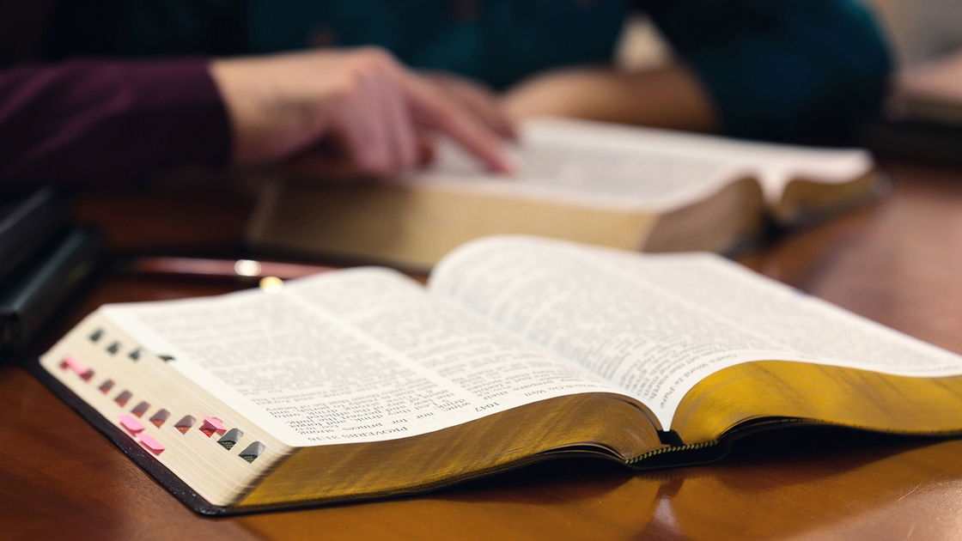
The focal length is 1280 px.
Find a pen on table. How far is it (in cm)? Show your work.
Position in the image: (219, 268)
Edge pixels: (119, 265), (333, 270)
Size in pixels = √((333 − 119)² + (270 − 265)²) = 214 px
Actual size ≈ 8.5 cm
Distance = focal length × actual size ÷ size in pixels = 1280 × 8.5 ÷ 214 = 50.8 cm
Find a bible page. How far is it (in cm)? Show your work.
Position in the image: (350, 356)
Edge pixels: (106, 314), (611, 387)
Size in pixels = √((611 − 106)² + (387 − 314)²) = 510 px
Actual size ≈ 16.4 cm
Distance = focal length × actual size ÷ size in pixels = 1280 × 16.4 ÷ 510 = 41.2 cm
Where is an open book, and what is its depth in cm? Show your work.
Position in the image: (569, 196)
Edge pixels: (252, 220), (878, 176)
Size in pixels = √((878 − 252)² + (220 − 176)²) = 628 px
Actual size ≈ 28.1 cm
Distance = focal length × actual size ÷ size in pixels = 1280 × 28.1 ÷ 628 = 57.3 cm
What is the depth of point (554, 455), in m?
0.384
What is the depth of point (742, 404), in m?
0.393
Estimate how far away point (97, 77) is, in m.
0.552
